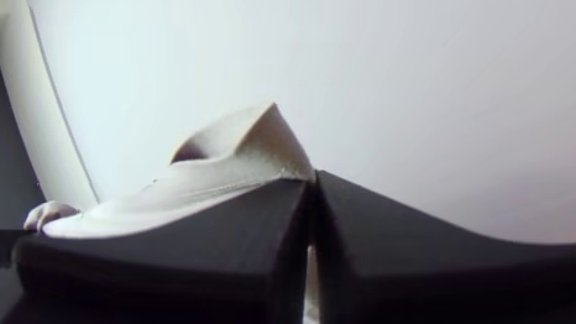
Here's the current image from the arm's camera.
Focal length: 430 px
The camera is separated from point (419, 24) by 0.501m.
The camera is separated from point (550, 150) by 0.476m.
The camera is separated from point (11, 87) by 1.454m.
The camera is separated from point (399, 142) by 0.588m.
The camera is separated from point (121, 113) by 0.936m.
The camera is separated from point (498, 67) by 0.472m.
